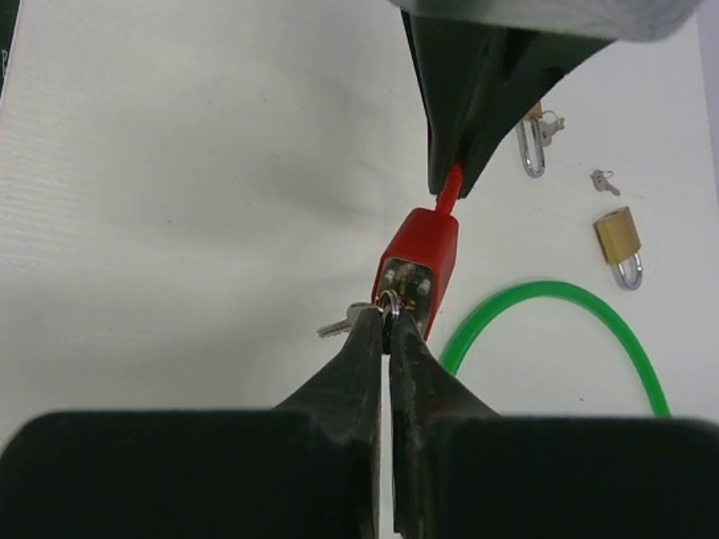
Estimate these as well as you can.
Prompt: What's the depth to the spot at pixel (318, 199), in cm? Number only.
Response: 28.6

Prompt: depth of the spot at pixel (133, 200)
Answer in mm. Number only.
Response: 234

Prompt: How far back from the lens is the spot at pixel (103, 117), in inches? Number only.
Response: 9.2

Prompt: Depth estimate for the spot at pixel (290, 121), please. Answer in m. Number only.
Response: 0.284

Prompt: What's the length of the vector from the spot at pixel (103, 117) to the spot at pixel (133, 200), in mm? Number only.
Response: 39

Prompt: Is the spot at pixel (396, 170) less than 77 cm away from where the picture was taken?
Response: Yes

